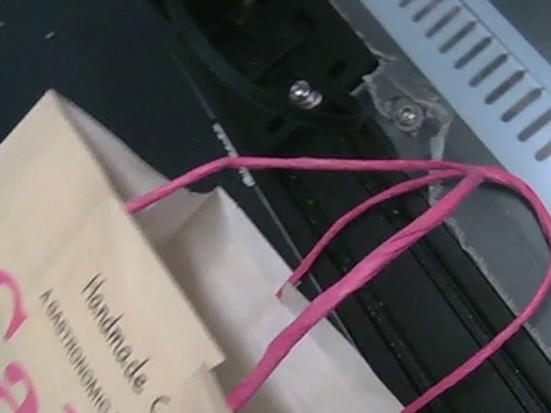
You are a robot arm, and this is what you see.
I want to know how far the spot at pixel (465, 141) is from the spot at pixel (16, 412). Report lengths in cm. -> 18.7 cm
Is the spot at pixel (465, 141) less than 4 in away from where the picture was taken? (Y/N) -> N
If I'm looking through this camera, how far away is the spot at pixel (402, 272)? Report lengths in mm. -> 250 mm
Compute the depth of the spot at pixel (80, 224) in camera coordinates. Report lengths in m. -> 0.190 m
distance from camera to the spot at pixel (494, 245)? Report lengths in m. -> 0.233 m
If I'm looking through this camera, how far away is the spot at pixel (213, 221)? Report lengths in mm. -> 304 mm
